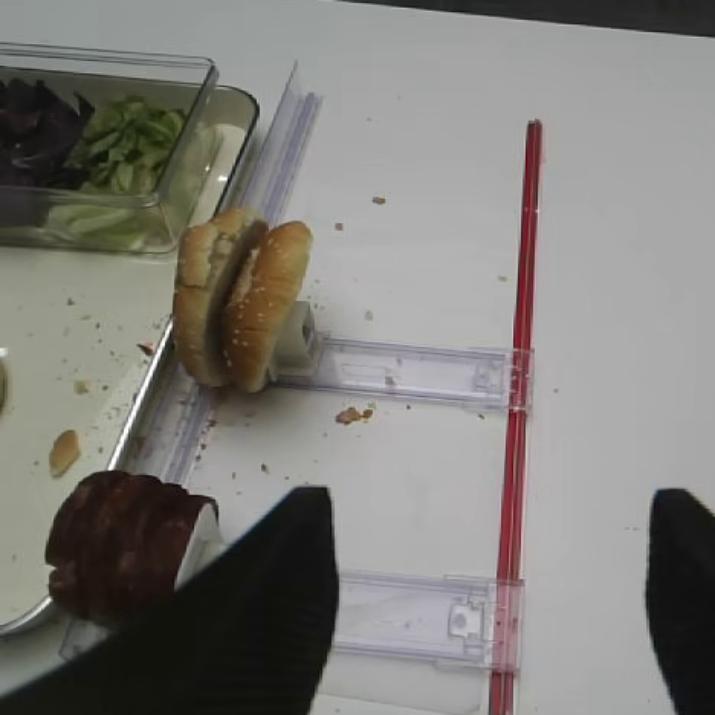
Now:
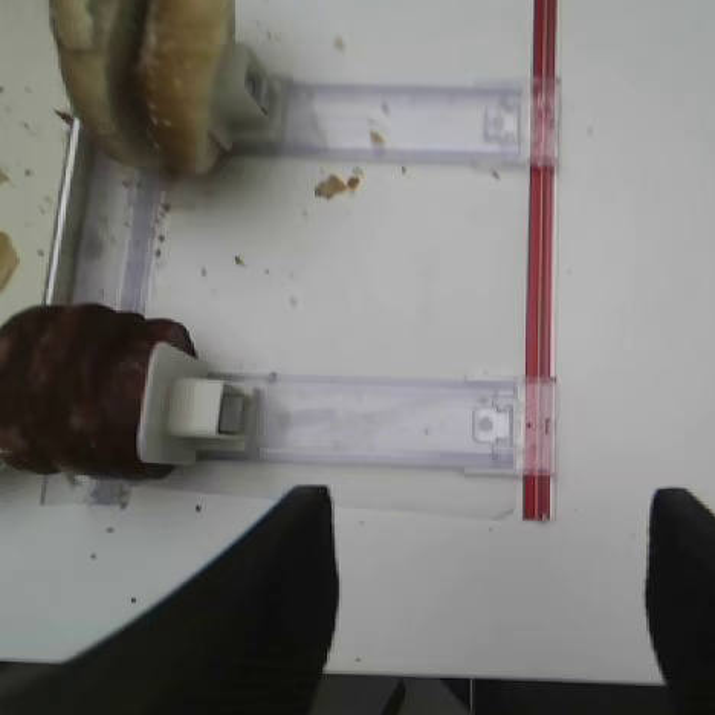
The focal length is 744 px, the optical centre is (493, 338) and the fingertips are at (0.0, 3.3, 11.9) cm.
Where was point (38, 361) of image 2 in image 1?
[105, 510]
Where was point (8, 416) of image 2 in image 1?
[69, 552]
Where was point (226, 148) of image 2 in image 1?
[272, 379]
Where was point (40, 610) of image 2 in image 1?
out of view
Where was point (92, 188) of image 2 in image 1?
[155, 403]
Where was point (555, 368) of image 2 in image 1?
[523, 574]
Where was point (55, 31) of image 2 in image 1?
[179, 273]
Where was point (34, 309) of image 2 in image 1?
[107, 472]
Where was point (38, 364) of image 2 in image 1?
[106, 512]
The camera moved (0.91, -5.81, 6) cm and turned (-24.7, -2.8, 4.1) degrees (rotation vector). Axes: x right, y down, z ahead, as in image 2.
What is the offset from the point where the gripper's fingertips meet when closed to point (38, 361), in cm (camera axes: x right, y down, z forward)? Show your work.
In image 1: (105, 510)
Lens distortion: small
Corrected for the turn = (105, 510) rotated by (24.7, 2.8, -4.1) degrees = (156, 210)
Parallax in y = 210 - 361 = -151 px
Pixels from centre = 210 - 338 = -128 px
Depth = (focal length * move down - pixels from centre * move ahead) / parallax = (744 * (-5.81) - (-128) * 6) / (-151) = (-4322.64 - (-768)) / (-151) = -3554.64 / (-151) = 23.5 cm
Right of the camera: about -14.2 cm
Down from the camera: about 0.7 cm
Offset = (right, down, depth) - fingertips = (-14.2, 0.7, 23.5) - (0.0, 3.3, 11.9) = (-14.2, -2.6, 11.6) cm
Between the fingers? no
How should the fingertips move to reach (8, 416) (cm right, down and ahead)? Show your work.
In image 1: (69, 552)
Lens distortion: small
Corrected for the turn = (69, 552) rotated by (24.7, 2.8, -4.1) degrees = (134, 251)
Parallax in y = 251 - 416 = -165 px
Pixels from centre = 251 - 338 = -87 px
Depth = (focal length * move down - pixels from centre * move ahead) / parallax = (744 * (-5.81) - (-87) * 6) / (-165) = (-4322.64 - (-522)) / (-165) = -3800.64 / (-165) = 23.0 cm
Right of the camera: about -14.8 cm
Down from the camera: about 2.4 cm
Offset = (right, down, depth) - fingertips = (-14.8, 2.4, 23.0) - (0.0, 3.3, 11.9) = (-14.8, -0.9, 11.1) cm
Between the fingers? no
